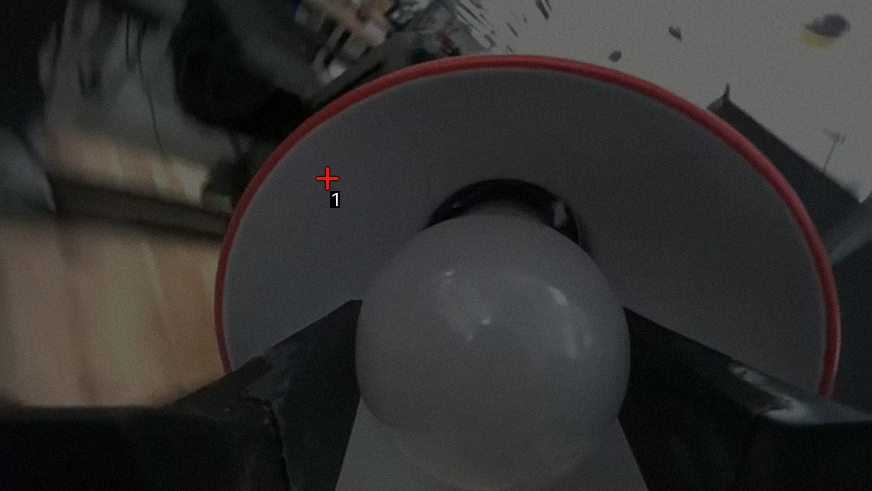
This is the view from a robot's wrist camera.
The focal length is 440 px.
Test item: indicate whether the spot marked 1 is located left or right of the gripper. left
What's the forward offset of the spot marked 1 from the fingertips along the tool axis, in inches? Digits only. 0.5
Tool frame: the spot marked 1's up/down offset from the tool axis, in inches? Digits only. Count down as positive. -1.3
